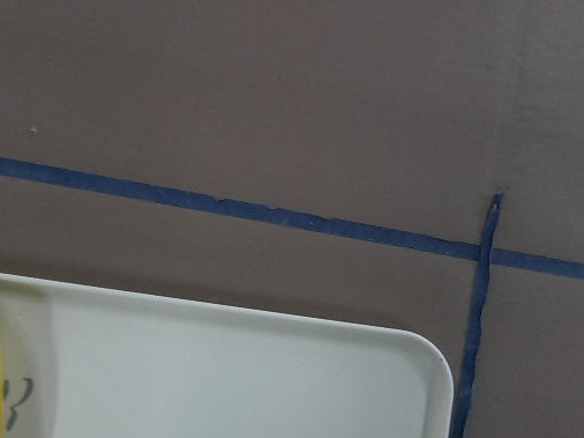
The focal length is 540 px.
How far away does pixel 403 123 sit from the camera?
33.3cm

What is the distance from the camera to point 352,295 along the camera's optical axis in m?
0.318

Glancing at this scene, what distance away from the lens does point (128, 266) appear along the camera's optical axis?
303 mm

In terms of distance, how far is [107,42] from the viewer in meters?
0.316

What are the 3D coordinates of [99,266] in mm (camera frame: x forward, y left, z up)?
(301, 108, -27)

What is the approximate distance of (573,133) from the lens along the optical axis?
346mm

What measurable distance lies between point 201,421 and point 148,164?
5.86 inches

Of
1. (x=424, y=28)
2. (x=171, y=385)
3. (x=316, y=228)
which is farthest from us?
(x=424, y=28)

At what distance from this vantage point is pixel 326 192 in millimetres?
322

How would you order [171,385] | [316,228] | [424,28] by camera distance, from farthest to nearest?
[424,28], [316,228], [171,385]

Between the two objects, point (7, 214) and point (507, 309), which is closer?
point (7, 214)

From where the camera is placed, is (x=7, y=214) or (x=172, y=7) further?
(x=172, y=7)

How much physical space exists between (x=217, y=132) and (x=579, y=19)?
0.248 metres

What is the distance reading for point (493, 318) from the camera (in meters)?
0.327

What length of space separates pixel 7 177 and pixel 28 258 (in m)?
0.047

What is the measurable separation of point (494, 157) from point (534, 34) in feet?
0.284

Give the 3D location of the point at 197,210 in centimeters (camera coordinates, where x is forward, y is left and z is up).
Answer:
(31.2, 5.4, 0.5)

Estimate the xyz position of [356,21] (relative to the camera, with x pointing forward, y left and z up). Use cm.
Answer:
(33.6, -3.9, 12.1)

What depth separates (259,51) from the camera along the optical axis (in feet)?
1.070

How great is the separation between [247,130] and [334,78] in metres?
0.062

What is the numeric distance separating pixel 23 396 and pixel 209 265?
122 mm

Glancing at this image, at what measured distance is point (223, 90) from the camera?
0.321 metres

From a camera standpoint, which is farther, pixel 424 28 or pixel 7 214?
pixel 424 28
